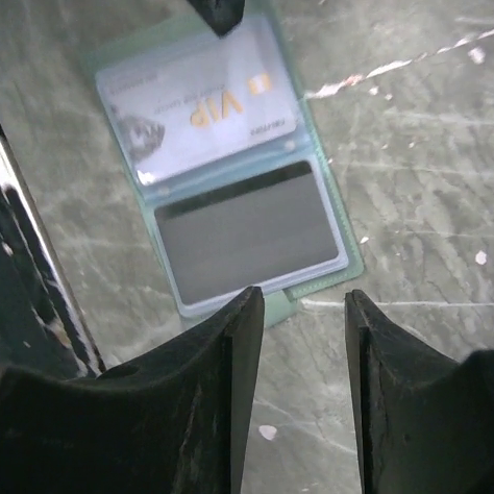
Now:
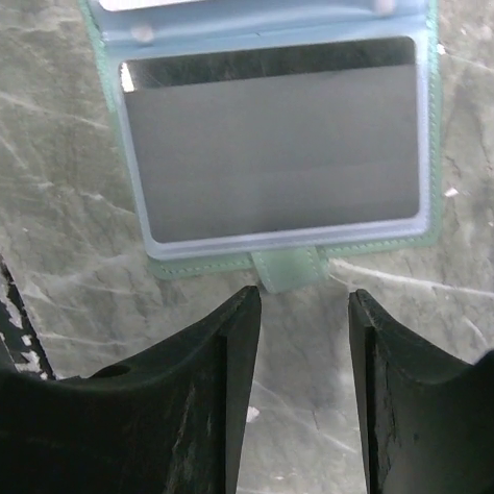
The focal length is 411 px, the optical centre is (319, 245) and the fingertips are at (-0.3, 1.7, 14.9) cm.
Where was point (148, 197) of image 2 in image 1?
[177, 279]
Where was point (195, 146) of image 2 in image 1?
[201, 244]
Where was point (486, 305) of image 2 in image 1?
[416, 312]
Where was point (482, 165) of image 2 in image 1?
[378, 218]
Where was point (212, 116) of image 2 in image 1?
[208, 225]
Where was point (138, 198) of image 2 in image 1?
[171, 281]
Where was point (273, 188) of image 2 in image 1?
[248, 257]
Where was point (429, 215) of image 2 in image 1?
[347, 253]
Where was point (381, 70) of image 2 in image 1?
[295, 180]
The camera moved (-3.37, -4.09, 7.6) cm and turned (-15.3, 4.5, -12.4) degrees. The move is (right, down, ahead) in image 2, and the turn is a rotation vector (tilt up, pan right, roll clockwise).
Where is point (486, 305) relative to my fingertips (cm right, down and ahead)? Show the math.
In image 1: (416, 312)
Lens distortion: small
Corrected for the turn = (416, 312) rotated by (15.3, -4.5, 12.4) degrees = (377, 217)
Shift in x = 377 - 486 = -109 px
Pixels from centre = 377 - 319 = 58 px
Depth = (focal length · move right - pixels from centre · move ahead) / shift = (411 · (-3.37) - 58 · 7.6) / (-109) = (-1385.07 - 440.8) / (-109) = -1825.87 / (-109) = 16.8 cm
Right of the camera = (x - centre x) · depth / focal length = (486 - 319) · 16.8 / 411 = 6.8 cm
Down from the camera = (y - centre y) · depth / focal length = (305 - 245) · 16.8 / 411 = 2.5 cm
Offset = (right, down, depth) - fingertips = (6.8, 2.5, 16.8) - (-0.3, 1.7, 14.9) = (7.1, 0.8, 1.9) cm
Would closing now pinch that exact spot? no
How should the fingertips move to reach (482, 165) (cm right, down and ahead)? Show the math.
In image 1: (378, 218)
Lens distortion: small
Corrected for the turn = (378, 218) rotated by (15.3, -4.5, 12.4) degrees = (364, 115)
Shift in x = 364 - 482 = -118 px
Pixels from centre = 364 - 319 = 45 px
Depth = (focal length · move right - pixels from centre · move ahead) / shift = (411 · (-3.37) - 45 · 7.6) / (-118) = (-1385.07 - 342) / (-118) = -1727.07 / (-118) = 14.6 cm
Right of the camera = (x - centre x) · depth / focal length = (482 - 319) · 14.6 / 411 = 5.8 cm
Down from the camera = (y - centre y) · depth / focal length = (165 - 245) · 14.6 / 411 = -2.8 cm
Offset = (right, down, depth) - fingertips = (5.8, -2.8, 14.6) - (-0.3, 1.7, 14.9) = (6.1, -4.5, -0.3) cm
Would closing now pinch that exact spot? no
